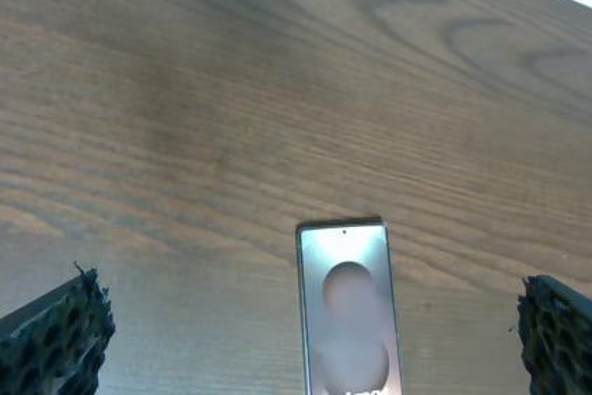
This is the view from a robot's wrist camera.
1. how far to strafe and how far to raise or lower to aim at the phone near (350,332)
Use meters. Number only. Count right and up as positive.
(+0.035, -0.211)
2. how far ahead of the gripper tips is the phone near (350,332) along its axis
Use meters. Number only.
0.178
